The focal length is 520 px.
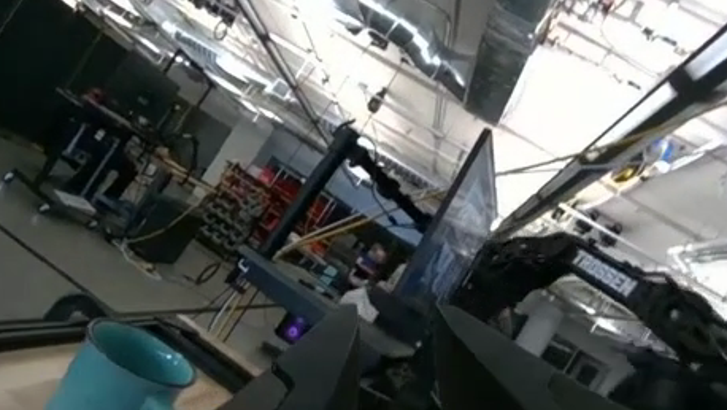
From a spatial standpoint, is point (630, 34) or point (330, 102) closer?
point (630, 34)

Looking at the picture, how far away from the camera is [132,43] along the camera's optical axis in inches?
196.81

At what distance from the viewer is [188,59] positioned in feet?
16.349

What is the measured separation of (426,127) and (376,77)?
2.267 ft

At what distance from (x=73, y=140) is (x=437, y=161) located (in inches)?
133.38

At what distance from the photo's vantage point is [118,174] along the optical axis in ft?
14.963

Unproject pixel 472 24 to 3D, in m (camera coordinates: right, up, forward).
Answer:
(0.754, 1.251, 3.673)

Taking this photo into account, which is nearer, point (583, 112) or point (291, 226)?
point (291, 226)

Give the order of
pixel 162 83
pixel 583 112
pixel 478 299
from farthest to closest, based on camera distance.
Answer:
pixel 162 83, pixel 583 112, pixel 478 299

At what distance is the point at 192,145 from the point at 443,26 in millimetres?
2568

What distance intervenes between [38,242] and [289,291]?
291.1 cm

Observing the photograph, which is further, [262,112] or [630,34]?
[262,112]

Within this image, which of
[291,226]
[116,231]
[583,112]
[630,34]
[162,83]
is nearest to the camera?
[291,226]

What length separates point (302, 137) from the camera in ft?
16.718

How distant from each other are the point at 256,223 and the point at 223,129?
998mm

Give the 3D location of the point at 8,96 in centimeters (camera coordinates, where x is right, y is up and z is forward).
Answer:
(-319.8, 98.0, 458.5)

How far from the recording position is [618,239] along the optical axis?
4771mm

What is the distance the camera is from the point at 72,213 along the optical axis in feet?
13.168

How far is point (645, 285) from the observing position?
0.545 metres

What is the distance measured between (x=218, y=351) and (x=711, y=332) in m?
0.694

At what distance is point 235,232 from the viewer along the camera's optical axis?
15.499 feet

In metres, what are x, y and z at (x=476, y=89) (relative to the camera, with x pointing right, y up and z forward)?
(0.851, 0.862, 3.947)

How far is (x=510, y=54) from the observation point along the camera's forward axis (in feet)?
10.839
